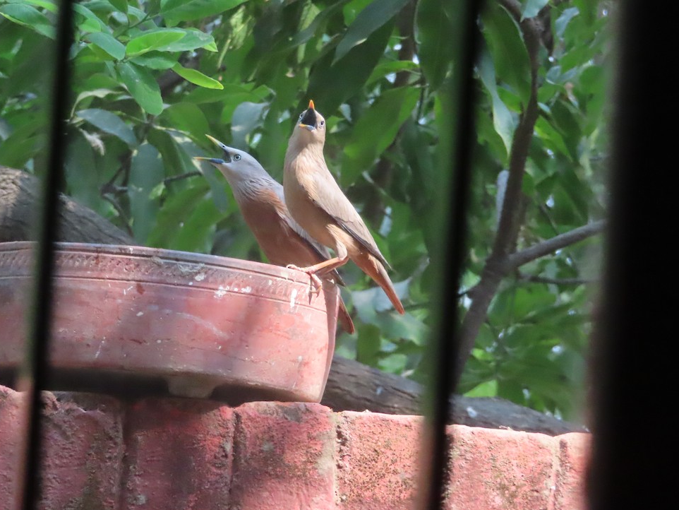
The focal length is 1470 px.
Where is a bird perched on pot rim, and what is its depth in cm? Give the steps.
Location: (328, 206)
Endpoints: (292, 131), (399, 313)
Apparent size = √((399 − 292)² + (313 − 131)²) = 211 px
Actual size ≈ 20.7 cm
Depth = focal length × actual size / apparent size = 1470 × 20.7 / 211 = 144.2 cm
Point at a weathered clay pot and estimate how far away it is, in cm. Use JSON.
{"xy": [147, 321], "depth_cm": 114.7}
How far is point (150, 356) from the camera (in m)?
1.140
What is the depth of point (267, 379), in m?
1.180
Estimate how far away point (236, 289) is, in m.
1.165
